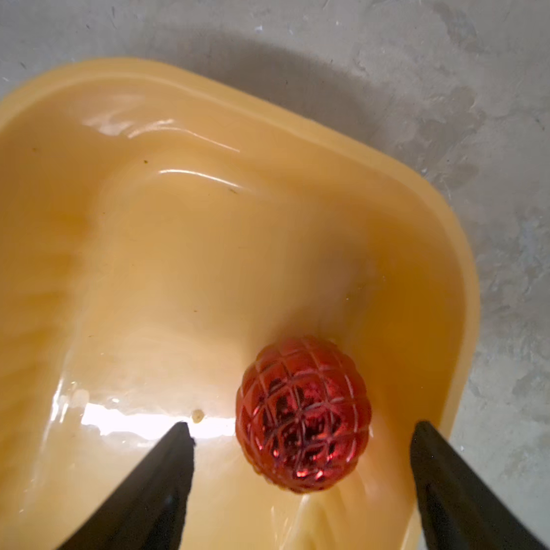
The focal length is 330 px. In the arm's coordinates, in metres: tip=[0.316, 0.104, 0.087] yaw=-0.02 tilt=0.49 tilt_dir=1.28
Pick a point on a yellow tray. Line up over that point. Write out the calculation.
Yellow tray: pixel (45, 265)
Going straight down, the gripper lands at: (292, 403)
Offset right in the picture ≈ -0.093 m
Offset up in the picture ≈ 0.045 m
Picture right, in the arm's axes = (cos(yaw), sin(yaw)) = (cos(-0.02), sin(-0.02)) = (1.000, -0.020)
Picture up, in the arm's axes = (-sin(yaw), cos(yaw)) = (0.020, 1.000)
Move = offset right × picture right + offset up × picture up = -0.093 × (1.000, -0.020) + 0.045 × (0.020, 1.000) = (-0.092, 0.047) m
New position = tip + move = (0.316, 0.104) + (-0.092, 0.047) = (0.224, 0.151) m
Distance to move = √((-0.092)² + 0.047²) = 0.103 m
Already lined up (within 0.02 m)? 0.103 ≥ 0.02, so no
